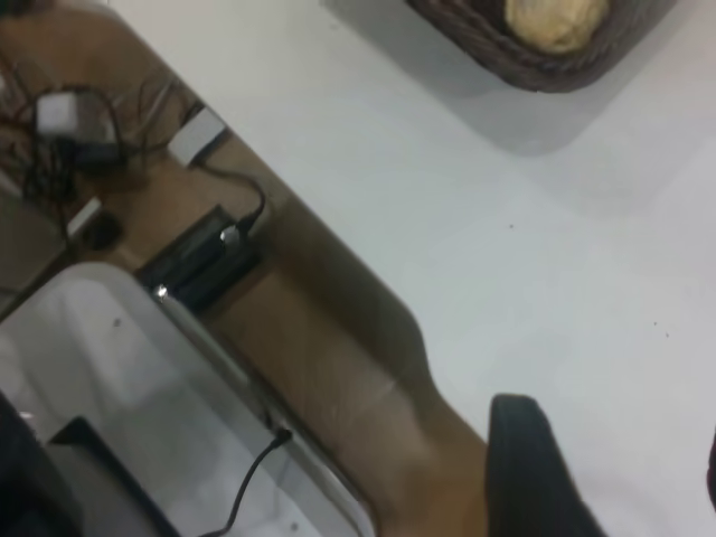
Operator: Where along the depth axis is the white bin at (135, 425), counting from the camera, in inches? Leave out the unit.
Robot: 30.0
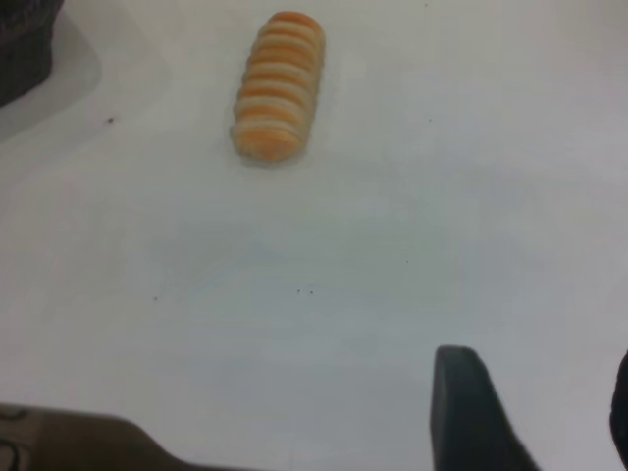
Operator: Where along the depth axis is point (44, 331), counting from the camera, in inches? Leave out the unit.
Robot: 16.9
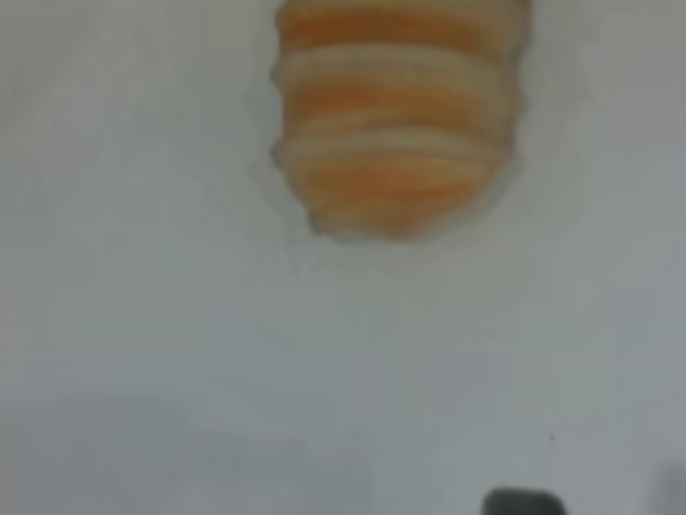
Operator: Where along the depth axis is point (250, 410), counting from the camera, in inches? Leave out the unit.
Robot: 13.6
